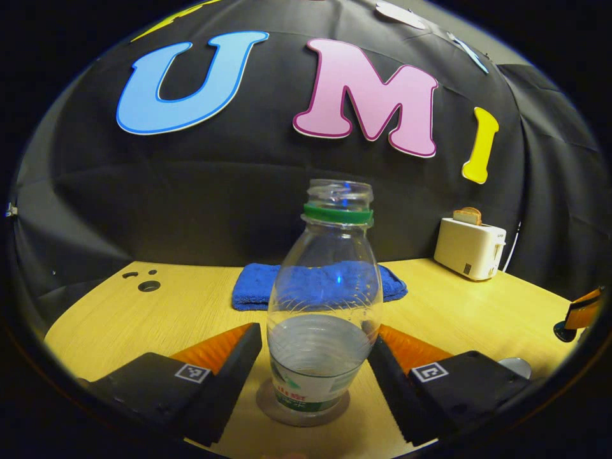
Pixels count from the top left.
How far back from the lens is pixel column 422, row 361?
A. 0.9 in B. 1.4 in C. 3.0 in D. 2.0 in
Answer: C
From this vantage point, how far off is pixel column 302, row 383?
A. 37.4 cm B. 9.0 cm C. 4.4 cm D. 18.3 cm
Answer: B
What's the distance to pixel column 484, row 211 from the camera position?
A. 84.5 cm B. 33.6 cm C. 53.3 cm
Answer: C
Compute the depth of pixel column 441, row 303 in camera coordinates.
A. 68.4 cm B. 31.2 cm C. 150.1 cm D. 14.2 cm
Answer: B
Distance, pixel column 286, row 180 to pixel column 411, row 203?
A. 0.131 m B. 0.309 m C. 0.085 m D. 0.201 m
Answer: B
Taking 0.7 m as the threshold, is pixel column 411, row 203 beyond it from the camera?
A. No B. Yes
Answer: A
